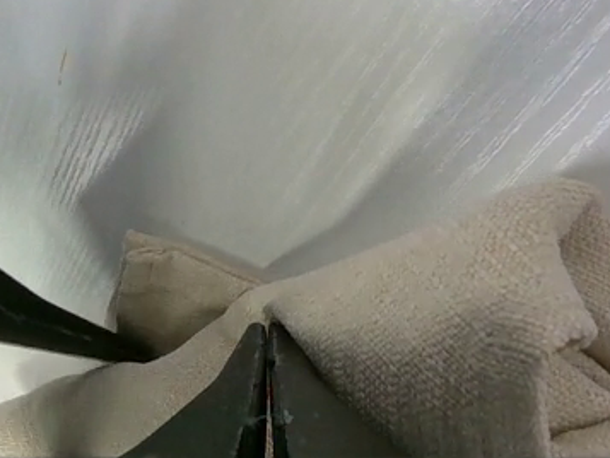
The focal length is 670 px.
Would you say the napkin at column 469, row 325 lies more than 0.2 metres from where the camera is?
[A] Yes [B] No
B
From the camera, how far is the spot at pixel column 364, row 325?
[A] 0.126 metres [B] 0.069 metres
A
Which is farther from the spot the photo was taken from, the spot at pixel column 164, row 24 or the spot at pixel column 472, row 2?
[A] the spot at pixel column 472, row 2 [B] the spot at pixel column 164, row 24
B
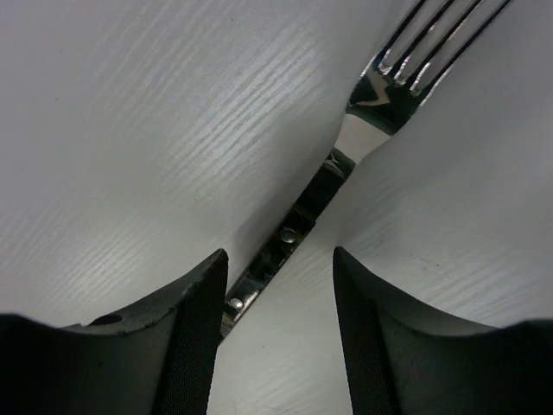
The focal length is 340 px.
Would you say the spot at pixel column 537, row 276 lies more than 0.09 metres from where the camera is?
[A] Yes [B] No
A
From the camera, how far is the silvery tines at column 432, row 43?
[A] 0.162 metres [B] 0.113 metres
B
Which is farther from the spot the photo was taken from, the spot at pixel column 350, row 128 or the spot at pixel column 34, row 140?
[A] the spot at pixel column 34, row 140 [B] the spot at pixel column 350, row 128
A
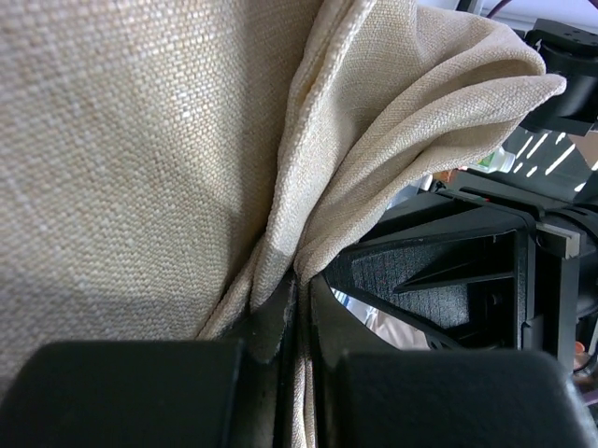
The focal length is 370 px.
Would you say the spot at pixel column 316, row 287 lies more than 0.3 metres from where the camera is?
[A] Yes [B] No
B
From the camera, how far is the spot at pixel column 567, row 110?
[A] 0.674 metres [B] 0.338 metres [C] 0.477 metres [D] 0.951 metres
B
Which is farther from the spot the photo was taken from, the spot at pixel column 347, row 173 or the spot at pixel column 175, row 355?
[A] the spot at pixel column 347, row 173 [B] the spot at pixel column 175, row 355
A
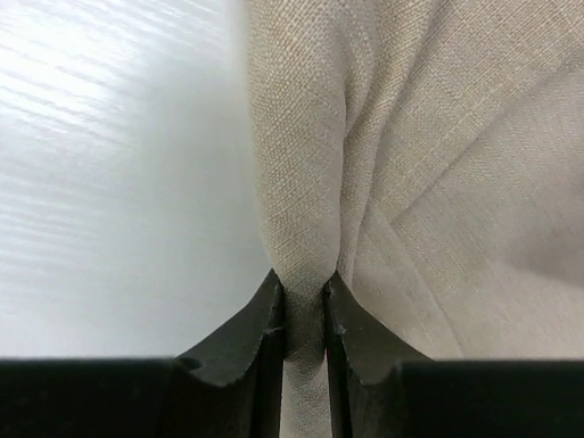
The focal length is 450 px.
Would you say the napkin at column 482, row 110 lies more than 0.3 metres from where the camera is?
[A] No [B] Yes
A
From the camera, how far is the spot at pixel column 179, row 126?
[A] 0.270 metres [B] 0.578 metres [C] 1.239 metres [D] 0.126 metres
D
Which is farther from the spot the photo was taken from, the spot at pixel column 179, row 35 or the spot at pixel column 93, row 250?
[A] the spot at pixel column 93, row 250 [B] the spot at pixel column 179, row 35
A
